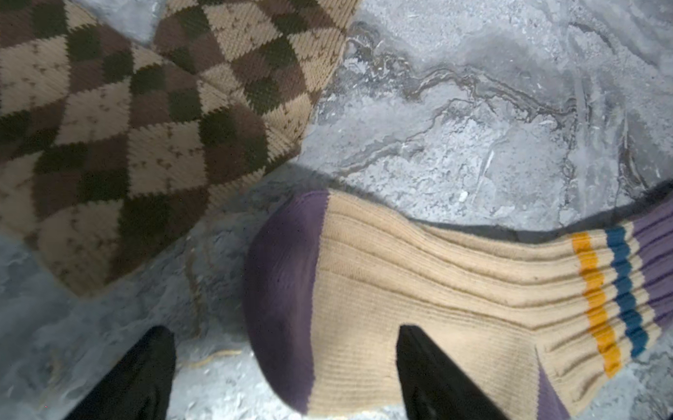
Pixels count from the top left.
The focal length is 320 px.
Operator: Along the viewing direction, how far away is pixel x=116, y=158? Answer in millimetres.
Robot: 89 mm
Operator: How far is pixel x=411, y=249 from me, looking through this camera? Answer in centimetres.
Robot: 15.3 cm
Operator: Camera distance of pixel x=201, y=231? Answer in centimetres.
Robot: 12.4 cm
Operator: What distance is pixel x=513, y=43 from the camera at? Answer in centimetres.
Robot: 18.9 cm
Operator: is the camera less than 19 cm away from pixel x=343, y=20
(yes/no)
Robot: Yes
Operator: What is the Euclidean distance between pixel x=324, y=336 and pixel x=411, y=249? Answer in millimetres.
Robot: 51 mm
